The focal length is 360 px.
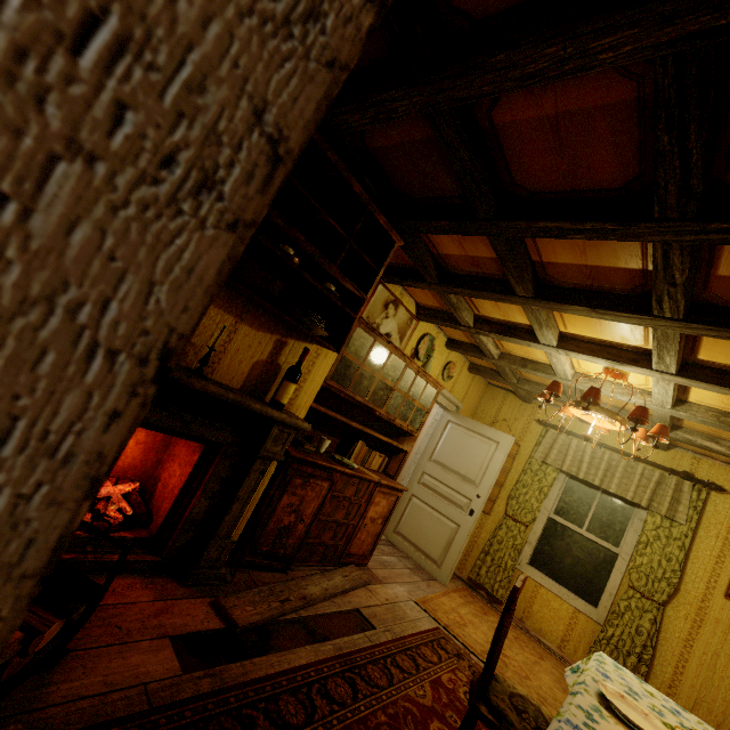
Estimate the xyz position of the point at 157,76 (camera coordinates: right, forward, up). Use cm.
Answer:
(-16, 28, 22)

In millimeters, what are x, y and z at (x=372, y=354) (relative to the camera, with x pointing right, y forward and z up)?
(68, 3344, 99)

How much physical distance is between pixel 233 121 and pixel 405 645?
11.8 ft

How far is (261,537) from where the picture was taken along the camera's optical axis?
2.86 metres

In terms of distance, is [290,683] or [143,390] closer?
[143,390]

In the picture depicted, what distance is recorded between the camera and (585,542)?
4.73m

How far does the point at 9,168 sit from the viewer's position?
245 millimetres

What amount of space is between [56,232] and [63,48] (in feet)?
0.39

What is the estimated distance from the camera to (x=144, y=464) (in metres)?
2.62

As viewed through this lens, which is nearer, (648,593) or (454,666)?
(454,666)

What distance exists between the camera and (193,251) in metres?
0.34

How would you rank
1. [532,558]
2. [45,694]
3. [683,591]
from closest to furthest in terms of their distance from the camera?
[45,694]
[683,591]
[532,558]

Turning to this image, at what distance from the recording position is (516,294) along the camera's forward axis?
2.78 metres

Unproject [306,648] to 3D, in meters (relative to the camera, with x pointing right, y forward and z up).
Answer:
(-0.37, 2.32, -1.80)

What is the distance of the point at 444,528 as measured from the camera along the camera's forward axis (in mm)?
4887

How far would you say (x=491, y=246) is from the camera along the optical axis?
8.42ft

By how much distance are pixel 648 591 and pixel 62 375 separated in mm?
5728

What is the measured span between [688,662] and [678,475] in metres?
1.89

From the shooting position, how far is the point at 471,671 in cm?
304

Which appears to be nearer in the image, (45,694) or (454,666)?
(45,694)

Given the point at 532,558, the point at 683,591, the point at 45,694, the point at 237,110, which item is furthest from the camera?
the point at 532,558

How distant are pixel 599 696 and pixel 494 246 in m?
2.35

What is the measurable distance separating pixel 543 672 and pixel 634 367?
3.22 m
